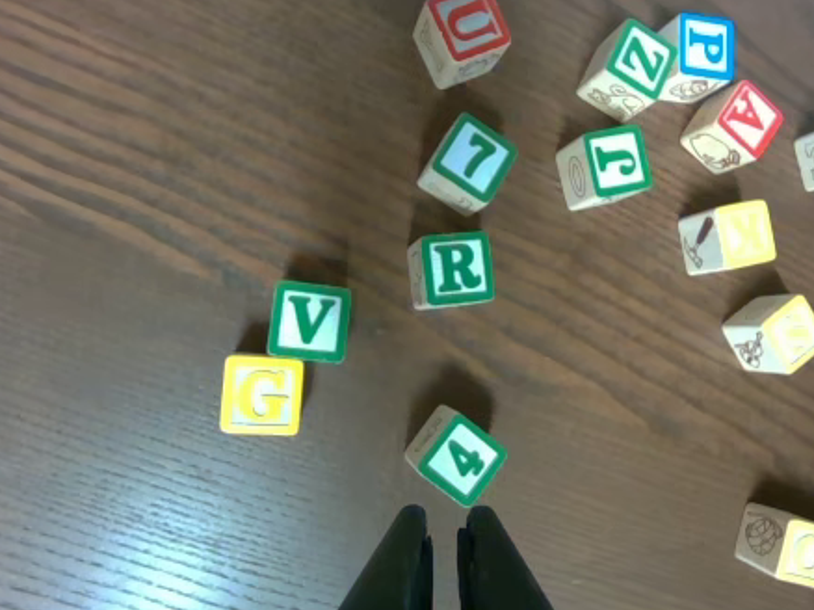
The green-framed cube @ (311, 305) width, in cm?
3.0
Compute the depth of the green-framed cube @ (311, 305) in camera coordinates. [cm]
24.2
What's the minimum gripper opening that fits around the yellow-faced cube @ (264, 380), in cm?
3.0
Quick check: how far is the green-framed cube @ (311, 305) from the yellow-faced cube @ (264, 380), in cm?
3.4
